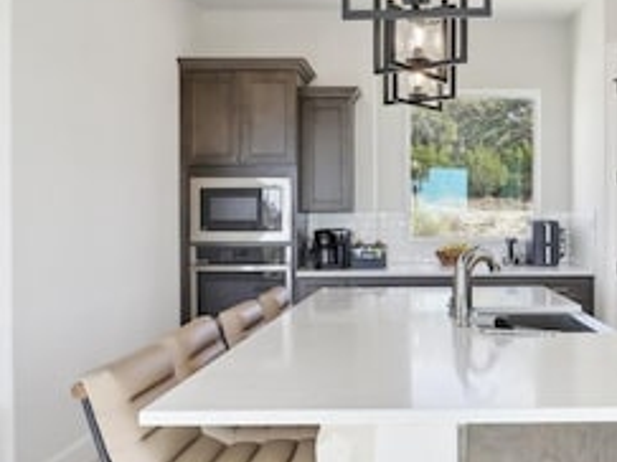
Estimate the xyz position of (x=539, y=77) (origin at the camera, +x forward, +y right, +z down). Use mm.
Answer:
(6459, 1912, -1268)

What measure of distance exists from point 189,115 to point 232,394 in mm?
4526

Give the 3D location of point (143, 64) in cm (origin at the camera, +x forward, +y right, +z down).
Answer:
(530, -102, -106)

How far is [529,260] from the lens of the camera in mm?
6242

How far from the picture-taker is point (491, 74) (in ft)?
21.3

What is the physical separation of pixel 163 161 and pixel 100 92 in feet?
3.85

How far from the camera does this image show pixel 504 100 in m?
6.53

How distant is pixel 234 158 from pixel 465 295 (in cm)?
352

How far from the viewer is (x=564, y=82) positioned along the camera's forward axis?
21.1 feet

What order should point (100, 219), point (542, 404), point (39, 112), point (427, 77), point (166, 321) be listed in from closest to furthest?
1. point (542, 404)
2. point (427, 77)
3. point (39, 112)
4. point (100, 219)
5. point (166, 321)

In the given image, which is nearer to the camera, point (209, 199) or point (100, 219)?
point (100, 219)

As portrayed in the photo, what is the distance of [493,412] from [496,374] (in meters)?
0.36

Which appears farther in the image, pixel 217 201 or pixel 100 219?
pixel 217 201

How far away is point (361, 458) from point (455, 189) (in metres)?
5.09

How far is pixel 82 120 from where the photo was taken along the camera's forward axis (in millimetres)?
4332

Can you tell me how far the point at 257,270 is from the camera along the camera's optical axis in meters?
5.97

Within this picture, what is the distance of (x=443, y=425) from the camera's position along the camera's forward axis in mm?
1618

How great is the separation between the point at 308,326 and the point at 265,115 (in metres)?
3.33

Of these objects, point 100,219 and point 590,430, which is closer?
point 590,430

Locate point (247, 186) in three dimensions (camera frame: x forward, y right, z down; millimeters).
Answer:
(5991, -416, -326)

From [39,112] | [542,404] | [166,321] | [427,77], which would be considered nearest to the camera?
[542,404]

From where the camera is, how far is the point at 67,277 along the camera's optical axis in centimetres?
415

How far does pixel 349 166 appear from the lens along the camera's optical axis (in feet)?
20.6
